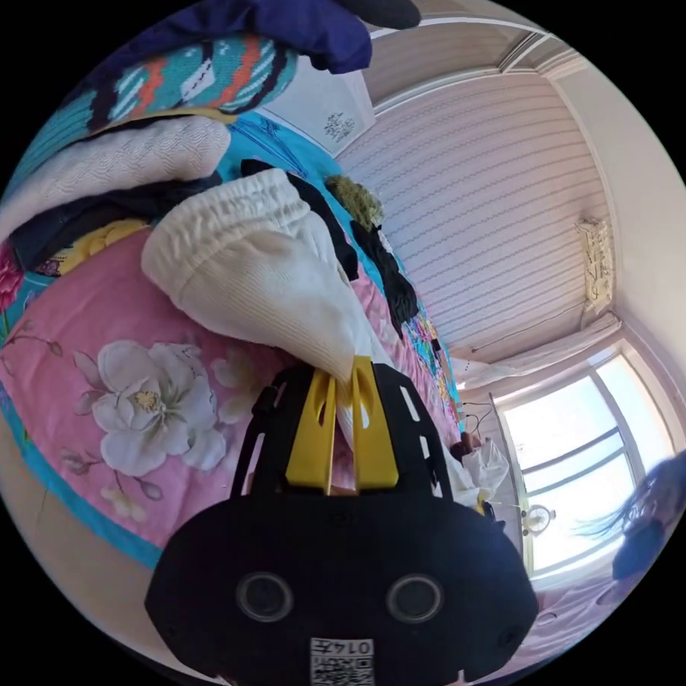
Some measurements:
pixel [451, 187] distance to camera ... 1.6 meters.
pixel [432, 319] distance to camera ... 2.6 meters.
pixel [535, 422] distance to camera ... 1.9 meters.
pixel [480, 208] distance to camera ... 1.6 meters.
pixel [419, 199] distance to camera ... 1.8 meters.
